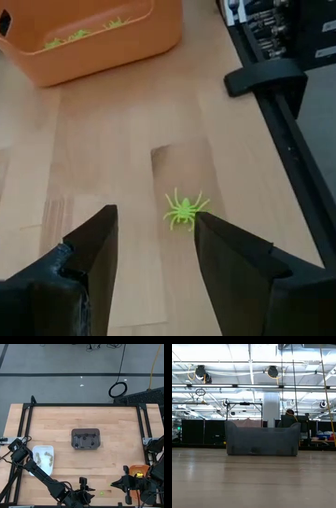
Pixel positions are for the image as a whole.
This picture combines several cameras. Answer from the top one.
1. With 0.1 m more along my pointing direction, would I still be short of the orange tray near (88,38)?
Yes.
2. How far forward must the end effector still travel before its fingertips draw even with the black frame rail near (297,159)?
About 0.106 m along the axis.
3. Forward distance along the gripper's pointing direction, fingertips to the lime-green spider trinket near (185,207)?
That'd be 0.092 m.
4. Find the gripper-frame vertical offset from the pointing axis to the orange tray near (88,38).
Approximately 0.077 m up.
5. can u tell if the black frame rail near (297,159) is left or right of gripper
It's right for the black frame rail near (297,159).
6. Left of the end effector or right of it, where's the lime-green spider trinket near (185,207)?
Should be right.
